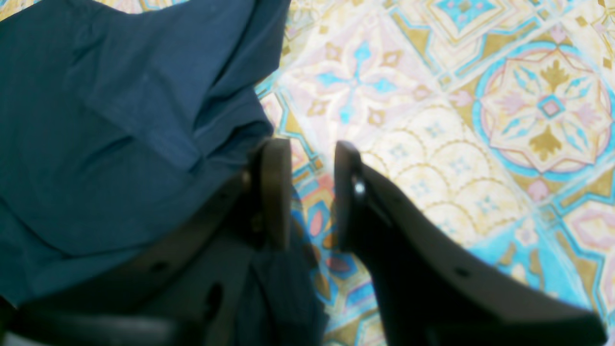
In this picture, how far from the camera is the surface at (336, 104), in cm? Answer in a sentence.
=> It's roughly 19.7 cm from the lens.
Using depth, how far is the surface at (345, 268) from the surface at (372, 35), in cm? Tell me briefly.
=> Somewhere around 17.1 cm.
Depth reading at the surface at (345, 268), in cm? Answer in a sentence.
=> The camera is 18.0 cm from the surface at (345, 268).
Which of the surface at (154, 93) and the surface at (443, 70) is at the greater distance from the camera? Answer in a sentence.
=> The surface at (154, 93), it's more distant.
